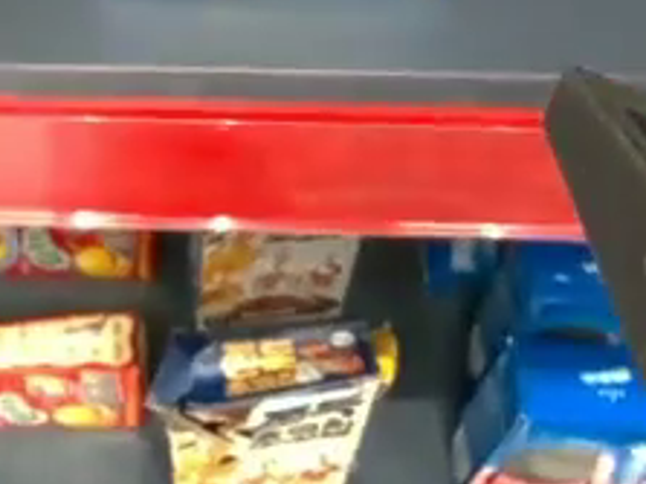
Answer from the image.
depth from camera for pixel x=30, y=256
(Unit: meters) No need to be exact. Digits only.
0.65
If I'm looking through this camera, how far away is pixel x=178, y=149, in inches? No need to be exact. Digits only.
11
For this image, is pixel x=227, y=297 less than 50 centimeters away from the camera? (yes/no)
No.
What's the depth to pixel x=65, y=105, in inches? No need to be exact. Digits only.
10
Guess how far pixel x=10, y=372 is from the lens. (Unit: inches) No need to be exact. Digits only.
22
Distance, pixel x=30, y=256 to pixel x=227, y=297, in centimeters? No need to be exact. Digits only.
14
